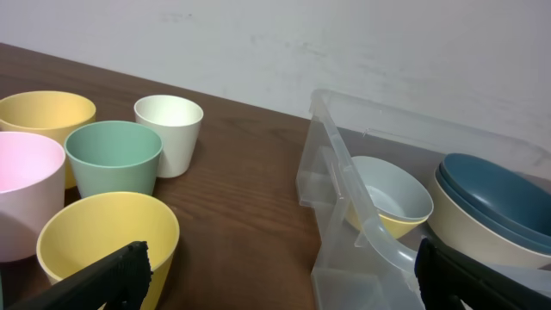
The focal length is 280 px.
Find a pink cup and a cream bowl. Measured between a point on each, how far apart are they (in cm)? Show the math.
Pink cup: pixel (26, 189), depth ≈ 18.6 cm
Cream bowl: pixel (469, 227), depth ≈ 31.5 cm
Offset in the image plane ≈ 39.2 cm
Depth offset = 31.5 − 18.6 = 12.9 cm
Straight-line distance = √(offset in the image plane² + depth offset²) = √(39.2² + 12.9²) = 41.3 cm
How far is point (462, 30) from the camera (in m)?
0.52
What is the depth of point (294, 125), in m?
0.58
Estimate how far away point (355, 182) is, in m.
0.21
